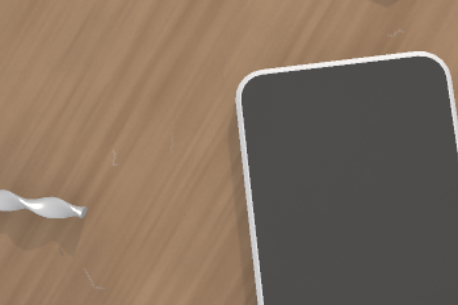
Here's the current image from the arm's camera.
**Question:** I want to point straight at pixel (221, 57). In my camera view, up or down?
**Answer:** up

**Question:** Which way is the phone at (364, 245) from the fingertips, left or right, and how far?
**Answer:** 69mm to the right

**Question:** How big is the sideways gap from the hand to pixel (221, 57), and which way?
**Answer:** 23mm to the right

